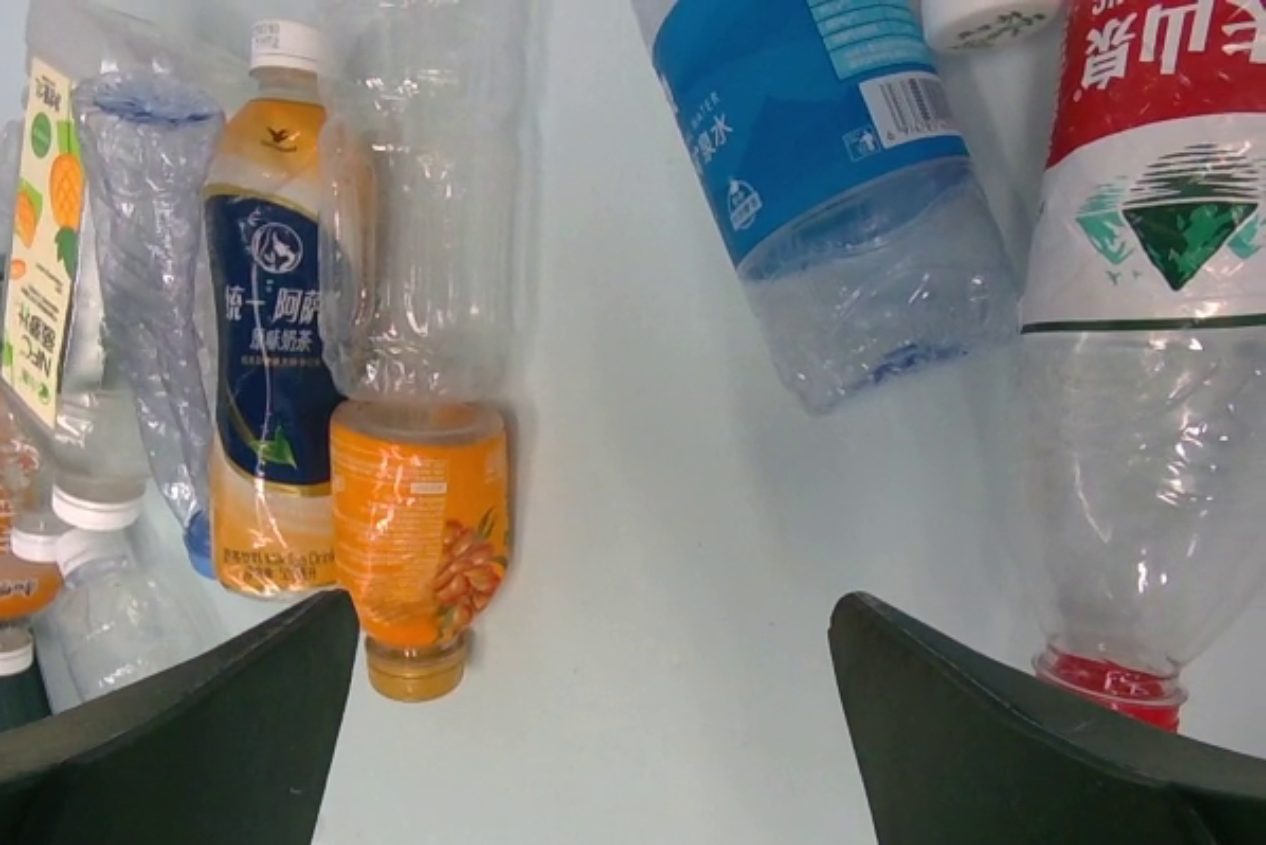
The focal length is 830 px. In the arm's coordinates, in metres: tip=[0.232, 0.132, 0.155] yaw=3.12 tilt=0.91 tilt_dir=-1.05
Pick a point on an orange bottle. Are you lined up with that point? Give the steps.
Orange bottle: at (422, 466)
Going straight down, the gripper lands at: (835, 515)
Error right in the image ≈ -0.125 m
Error up in the image ≈ 0.014 m
Image right, in the arm's axes = (cos(yaw), sin(yaw)) = (cos(3.12), sin(3.12)) = (-1.000, 0.022)
Image up, in the arm's axes = (-sin(yaw), cos(yaw)) = (-0.022, -1.000)
Move = error right · image right + error up · image up = -0.125 · (-1.000, 0.022) + 0.014 · (-0.022, -1.000) = (0.125, -0.017) m
Target = tip + move = (0.232, 0.132) + (0.125, -0.017) = (0.357, 0.115) m
Length of the move = √(0.125² + (-0.017)²) = 0.126 m
Lined up (within 0.02 m)? 0.126 ≥ 0.02, so no
